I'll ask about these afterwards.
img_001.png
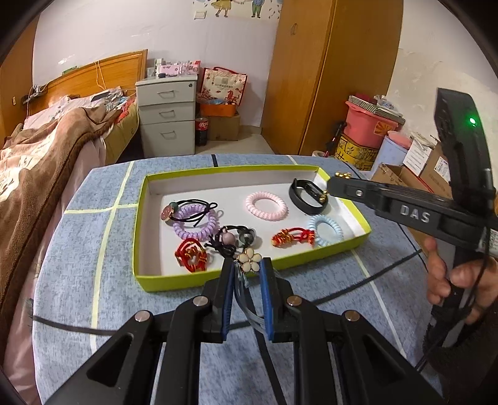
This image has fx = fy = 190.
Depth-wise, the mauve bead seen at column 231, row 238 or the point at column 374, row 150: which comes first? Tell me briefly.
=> Looks like the mauve bead seen at column 231, row 238.
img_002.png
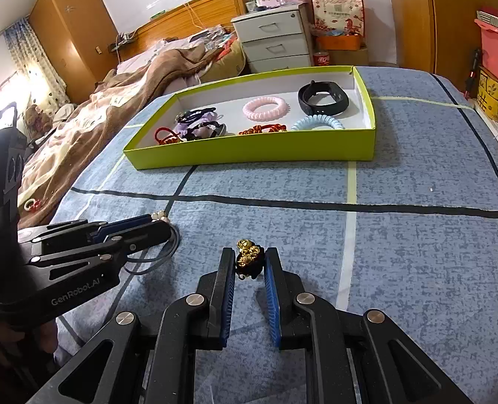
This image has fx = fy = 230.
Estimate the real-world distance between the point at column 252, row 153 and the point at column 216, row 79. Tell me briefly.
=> Best guess: 1.014 metres.
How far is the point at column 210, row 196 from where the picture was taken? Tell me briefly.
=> It's about 0.192 metres away.
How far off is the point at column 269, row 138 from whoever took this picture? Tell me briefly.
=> Somewhere near 0.179 metres.
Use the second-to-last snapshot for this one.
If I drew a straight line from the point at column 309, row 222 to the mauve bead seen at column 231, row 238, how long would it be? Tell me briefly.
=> Around 0.107 metres.
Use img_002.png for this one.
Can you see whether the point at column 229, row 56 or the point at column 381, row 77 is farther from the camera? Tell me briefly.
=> The point at column 229, row 56 is deeper.
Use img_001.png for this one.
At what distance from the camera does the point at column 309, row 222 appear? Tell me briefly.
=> Estimated at 0.242 metres.
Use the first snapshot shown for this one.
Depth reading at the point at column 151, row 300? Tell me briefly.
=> 0.149 metres, roughly.
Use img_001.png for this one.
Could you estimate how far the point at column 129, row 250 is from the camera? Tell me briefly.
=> About 0.183 metres from the camera.
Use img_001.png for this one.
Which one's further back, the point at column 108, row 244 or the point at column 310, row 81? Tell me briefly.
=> The point at column 310, row 81, by depth.
